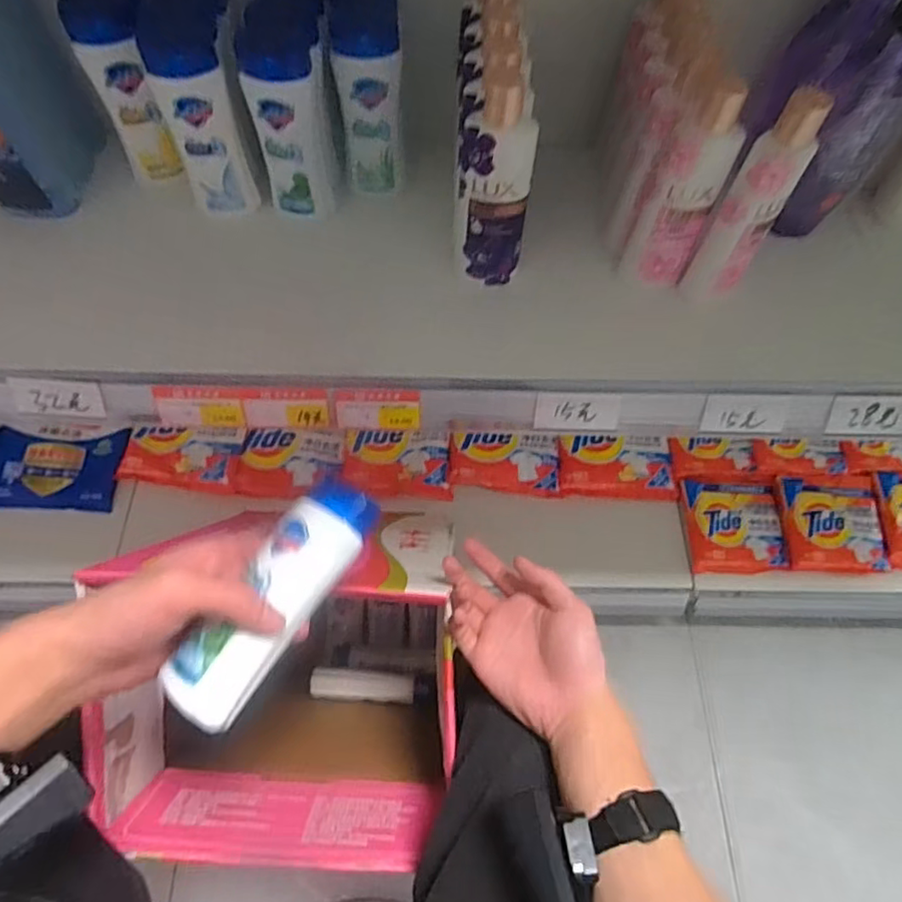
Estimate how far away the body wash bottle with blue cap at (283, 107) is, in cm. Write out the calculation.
Endpoints: (276, 20), (301, 218)
Physical size ≈ 17.0 cm
Size in pixels = √((301 − 276)² + (218 − 20)²) = 200 px
Focal length ≈ 600 px
Depth = focal length × physical size / size in pixels = 600 × 17.0 / 200 = 51.0 cm
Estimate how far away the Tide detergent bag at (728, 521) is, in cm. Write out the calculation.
Endpoints: (682, 526), (781, 526)
Physical size ≈ 15.9 cm
Size in pixels = 781 − 682 = 99 px
Depth = focal length × physical size / size in pixels = 600 × 15.9 / 99 = 96.4 cm
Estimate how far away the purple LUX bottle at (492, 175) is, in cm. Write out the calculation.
Endpoints: (527, 90), (514, 274)
Physical size ≈ 14.4 cm
Size in pixels = √((527 − 514)² + (274 − 90)²) = 184 px
Depth = focal length × physical size / size in pixels = 600 × 14.4 / 184 = 47.0 cm
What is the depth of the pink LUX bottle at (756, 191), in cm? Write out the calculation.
Endpoints: (819, 90), (695, 298)
Physical size ≈ 18.9 cm
Size in pixels = √((819 − 695)² + (298 − 90)²) = 242 px
Depth = focal length × physical size / size in pixels = 600 × 18.9 / 242 = 46.9 cm
